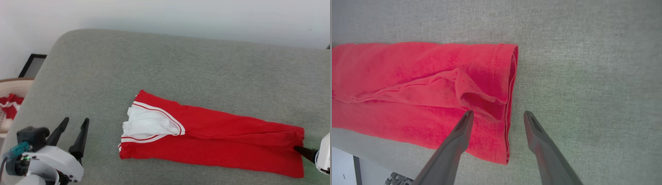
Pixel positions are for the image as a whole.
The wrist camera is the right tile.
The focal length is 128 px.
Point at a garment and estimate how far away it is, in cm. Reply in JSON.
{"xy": [409, 84], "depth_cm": 13.4}
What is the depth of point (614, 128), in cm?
10.6
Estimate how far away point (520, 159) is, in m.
0.131
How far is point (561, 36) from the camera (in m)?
0.112
